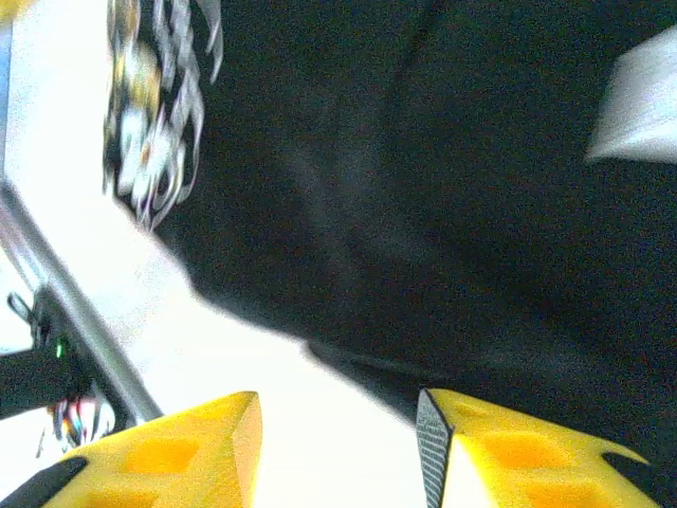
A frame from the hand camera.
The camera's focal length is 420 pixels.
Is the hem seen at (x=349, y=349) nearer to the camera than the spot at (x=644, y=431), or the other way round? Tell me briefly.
The spot at (x=644, y=431), by the look of it.

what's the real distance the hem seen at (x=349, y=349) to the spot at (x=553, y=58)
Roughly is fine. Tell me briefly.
About 5 inches, straight-line.

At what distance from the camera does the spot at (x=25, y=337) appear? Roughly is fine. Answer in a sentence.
I'd estimate 20 inches.

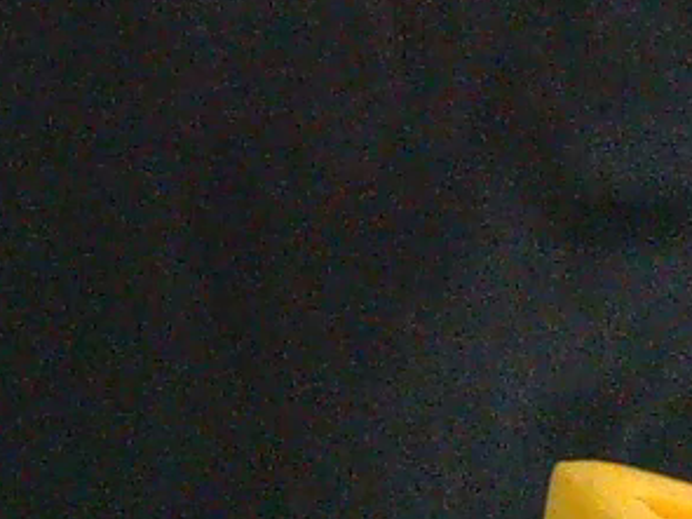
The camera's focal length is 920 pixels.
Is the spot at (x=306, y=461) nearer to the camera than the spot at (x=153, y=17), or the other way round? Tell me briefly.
The spot at (x=153, y=17), by the look of it.

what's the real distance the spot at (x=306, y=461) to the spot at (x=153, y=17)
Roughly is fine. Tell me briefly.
About 3 inches, straight-line.

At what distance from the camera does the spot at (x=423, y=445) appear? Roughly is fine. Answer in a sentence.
I'd estimate 7 inches.

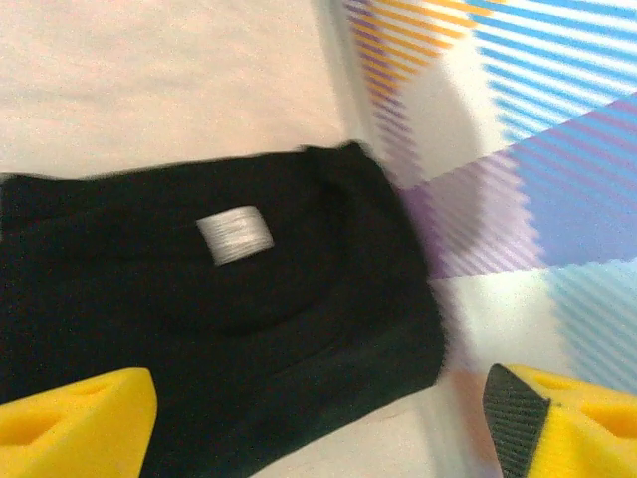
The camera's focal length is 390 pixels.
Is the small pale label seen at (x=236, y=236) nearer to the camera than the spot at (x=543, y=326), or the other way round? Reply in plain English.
The small pale label seen at (x=236, y=236), by the look of it.

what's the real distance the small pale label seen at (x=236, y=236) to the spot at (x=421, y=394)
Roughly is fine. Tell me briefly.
About 7 inches, straight-line.

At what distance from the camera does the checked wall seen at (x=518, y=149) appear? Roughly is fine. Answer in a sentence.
I'd estimate 10 inches.

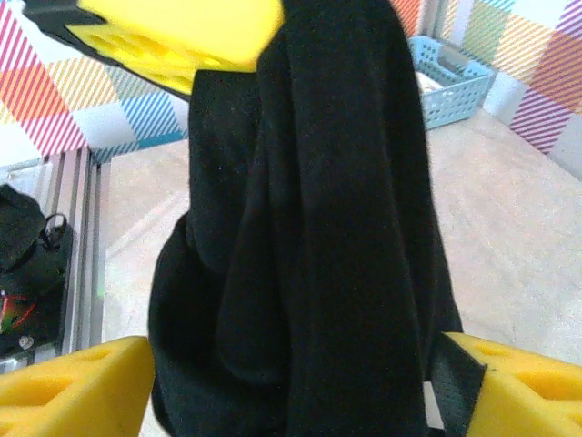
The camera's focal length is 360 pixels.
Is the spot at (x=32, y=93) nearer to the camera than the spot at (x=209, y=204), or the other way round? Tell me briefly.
The spot at (x=209, y=204), by the look of it.

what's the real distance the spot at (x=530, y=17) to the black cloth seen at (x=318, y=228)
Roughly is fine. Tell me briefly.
About 27 inches, straight-line.

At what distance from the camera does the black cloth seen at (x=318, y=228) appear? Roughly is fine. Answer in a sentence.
I'd estimate 3 inches.

